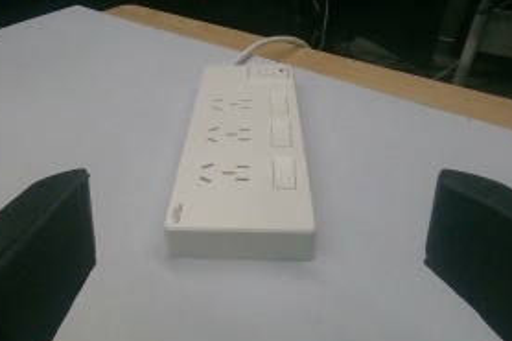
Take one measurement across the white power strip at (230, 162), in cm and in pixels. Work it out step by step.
True span ≈ 8.2 cm
Edge pixels: (181, 162), (304, 162)
Span in pixels = 304 - 181 = 123 px
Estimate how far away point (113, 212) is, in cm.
26.6
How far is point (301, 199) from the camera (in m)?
0.235
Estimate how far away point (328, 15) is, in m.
1.982
